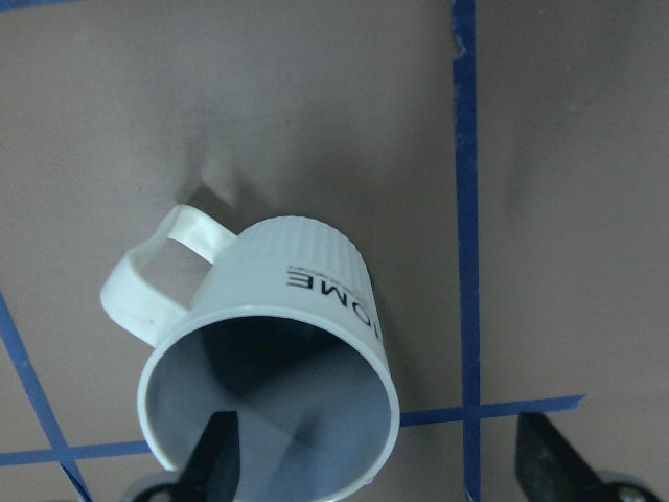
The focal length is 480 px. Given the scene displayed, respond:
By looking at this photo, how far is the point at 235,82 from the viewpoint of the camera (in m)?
0.211

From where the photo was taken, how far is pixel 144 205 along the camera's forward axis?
0.231 meters

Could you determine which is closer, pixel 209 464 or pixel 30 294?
pixel 209 464

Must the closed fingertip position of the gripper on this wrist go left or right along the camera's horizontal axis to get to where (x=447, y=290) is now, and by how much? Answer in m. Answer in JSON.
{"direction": "right", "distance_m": 0.045}

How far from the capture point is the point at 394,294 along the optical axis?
0.824 feet

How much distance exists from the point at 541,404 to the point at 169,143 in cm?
24.5

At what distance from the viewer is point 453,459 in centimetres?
29.5

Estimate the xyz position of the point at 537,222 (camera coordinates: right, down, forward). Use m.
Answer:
(0.098, -0.015, 0.237)

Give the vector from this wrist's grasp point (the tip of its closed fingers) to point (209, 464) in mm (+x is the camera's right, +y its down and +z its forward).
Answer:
(-43, -6, -43)

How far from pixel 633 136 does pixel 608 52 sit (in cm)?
4.0

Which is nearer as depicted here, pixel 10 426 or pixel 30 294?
pixel 30 294

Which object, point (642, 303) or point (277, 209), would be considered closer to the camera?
point (277, 209)

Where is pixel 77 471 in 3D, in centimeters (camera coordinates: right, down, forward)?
(-15.8, 13.3, 29.5)

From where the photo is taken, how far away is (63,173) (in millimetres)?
225

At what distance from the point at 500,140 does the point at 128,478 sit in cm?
28.8

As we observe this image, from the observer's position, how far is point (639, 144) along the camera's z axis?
0.734 feet

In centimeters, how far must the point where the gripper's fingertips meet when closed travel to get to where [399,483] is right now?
16.8

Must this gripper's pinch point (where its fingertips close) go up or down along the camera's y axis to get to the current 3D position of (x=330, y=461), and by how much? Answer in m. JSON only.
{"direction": "down", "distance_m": 0.019}

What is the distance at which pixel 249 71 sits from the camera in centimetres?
20.9

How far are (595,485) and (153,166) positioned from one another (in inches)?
8.11

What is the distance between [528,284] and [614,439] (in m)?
0.125

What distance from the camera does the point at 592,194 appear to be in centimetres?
23.2

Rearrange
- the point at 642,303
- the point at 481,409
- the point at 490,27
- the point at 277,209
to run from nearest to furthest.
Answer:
the point at 490,27
the point at 277,209
the point at 642,303
the point at 481,409

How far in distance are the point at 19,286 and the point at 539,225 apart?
26.3 centimetres

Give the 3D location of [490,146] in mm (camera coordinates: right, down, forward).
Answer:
(71, -49, 223)

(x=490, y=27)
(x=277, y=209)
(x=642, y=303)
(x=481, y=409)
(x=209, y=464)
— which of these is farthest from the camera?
(x=481, y=409)

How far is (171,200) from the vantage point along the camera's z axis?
0.231m
